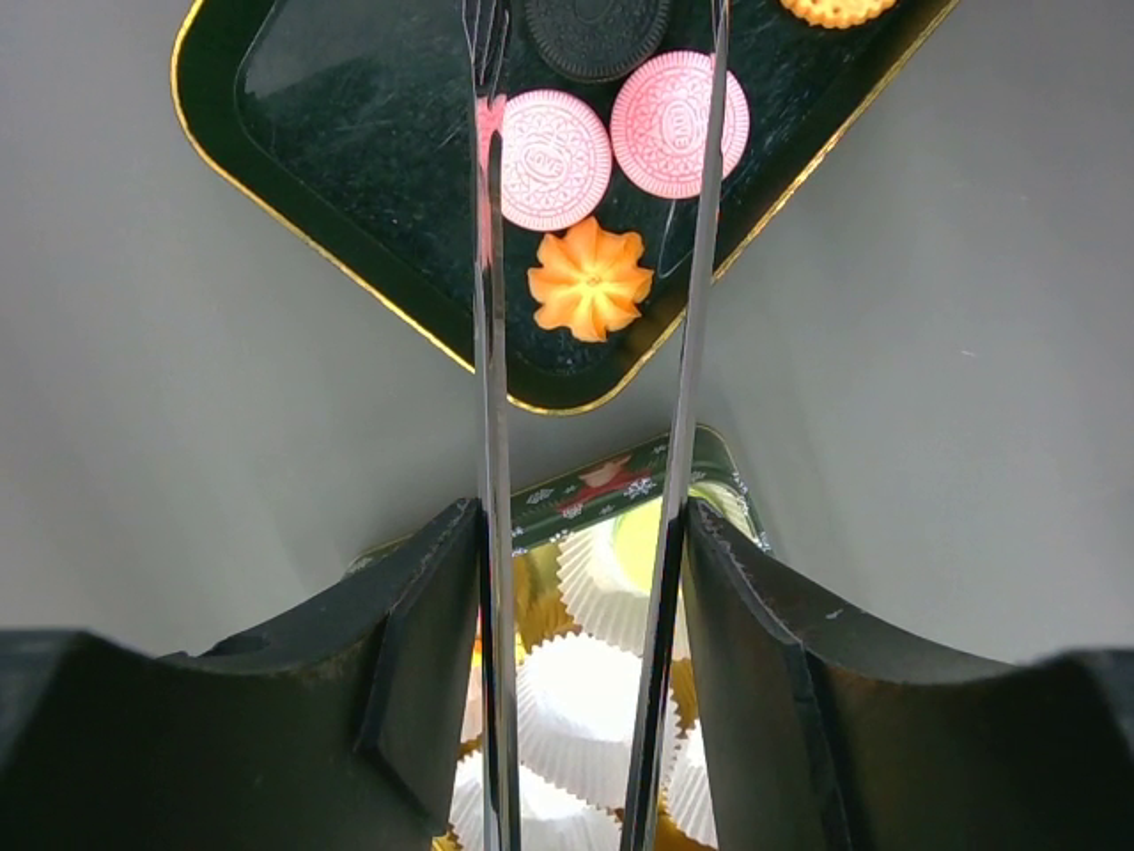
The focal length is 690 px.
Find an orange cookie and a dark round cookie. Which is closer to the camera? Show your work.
Orange cookie: pixel (589, 284), depth: about 23.8 cm
Dark round cookie: pixel (592, 39), depth: about 21.4 cm
Compare the depths: 21.4 < 23.8
Answer: dark round cookie
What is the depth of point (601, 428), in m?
0.269
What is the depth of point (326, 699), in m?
0.061
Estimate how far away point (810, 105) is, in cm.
22.6
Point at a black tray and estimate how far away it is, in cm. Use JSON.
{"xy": [325, 105], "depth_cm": 23.8}
